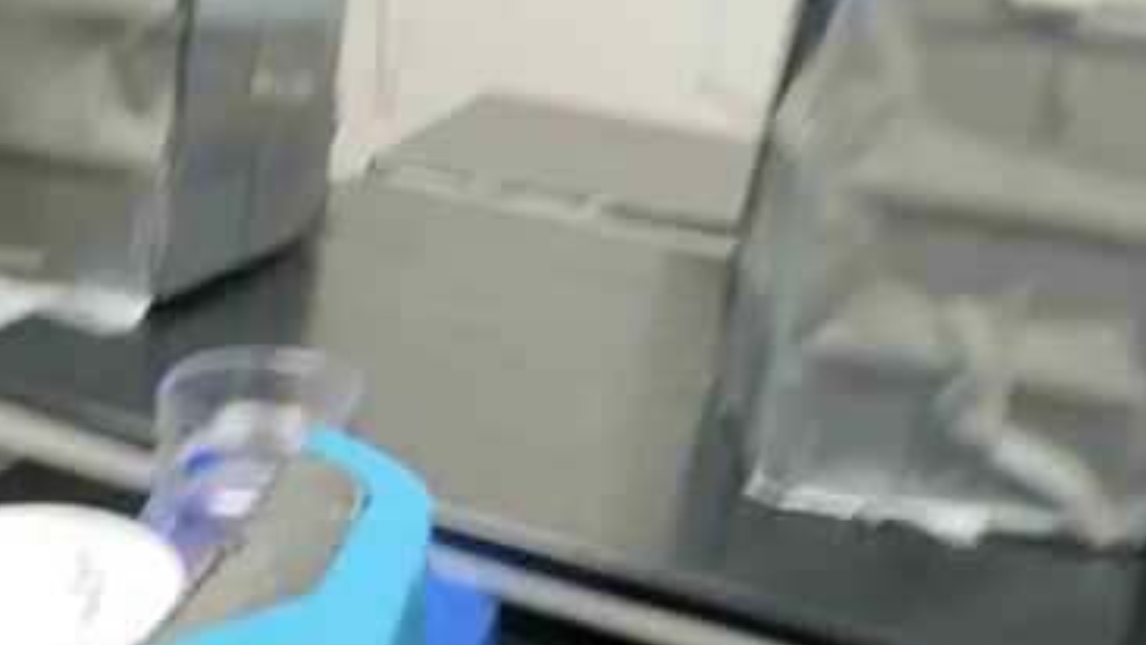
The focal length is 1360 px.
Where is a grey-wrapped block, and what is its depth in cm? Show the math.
Position in the image: (1016, 205)
Edge pixels: (970, 536), (1046, 6)
Span in pixels = √((1046 - 970)² + (536 - 6)²) = 535 px
Real span ≈ 11.1 cm
Distance from the camera = focal length × real span / span in pixels = 1360 × 11.1 / 535 = 28.2 cm
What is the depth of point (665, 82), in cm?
109.5
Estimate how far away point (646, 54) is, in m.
1.093
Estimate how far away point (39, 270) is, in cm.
34.7
